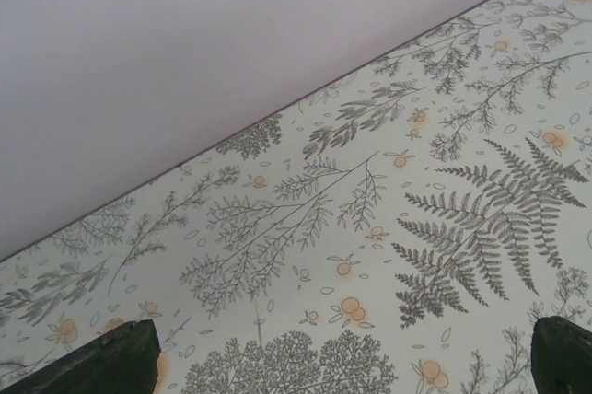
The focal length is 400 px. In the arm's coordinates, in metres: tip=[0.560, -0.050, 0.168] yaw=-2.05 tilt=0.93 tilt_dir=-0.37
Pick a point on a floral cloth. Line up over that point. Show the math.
Floral cloth: at (458, 208)
Where the gripper would land: (384, 380)
Offset right in the picture ≈ 0.056 m
Offset up in the picture ≈ 0.105 m
Picture right, in the arm's axes = (cos(yaw), sin(yaw)) = (cos(-2.05), sin(-2.05)) = (-0.461, -0.887)
Picture up, in the arm's axes = (-sin(yaw), cos(yaw)) = (0.887, -0.461)
Move = offset right × picture right + offset up × picture up = 0.056 × (-0.461, -0.887) + 0.105 × (0.887, -0.461) = (0.067, -0.098) m
Target = tip + move = (0.560, -0.050) + (0.067, -0.098) = (0.627, -0.148) m
Distance to move = √(0.067² + (-0.098)²) = 0.119 m
Lined up before the move (within 0.02 m)? 0.119 ≥ 0.02, so no
